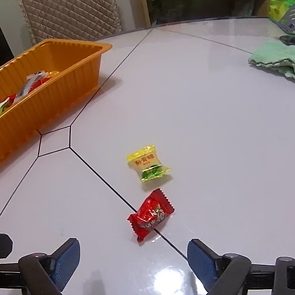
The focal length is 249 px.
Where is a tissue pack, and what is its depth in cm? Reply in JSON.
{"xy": [276, 10], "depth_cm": 43.3}
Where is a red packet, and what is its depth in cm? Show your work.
Position in the image: (151, 215)
Endpoints: (133, 230), (166, 198)
Apparent size = sqrt((166 - 133)^2 + (230 - 198)^2) = 46 px
Physical size: about 3.9 cm
Depth = focal length * physical size / apparent size = 249 * 3.9 / 46 = 21.1 cm
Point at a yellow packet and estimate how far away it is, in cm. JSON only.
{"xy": [148, 162], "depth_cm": 24.2}
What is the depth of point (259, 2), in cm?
82.9
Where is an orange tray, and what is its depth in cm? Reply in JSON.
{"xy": [80, 77], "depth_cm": 33.3}
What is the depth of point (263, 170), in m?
0.227
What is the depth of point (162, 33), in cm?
49.7
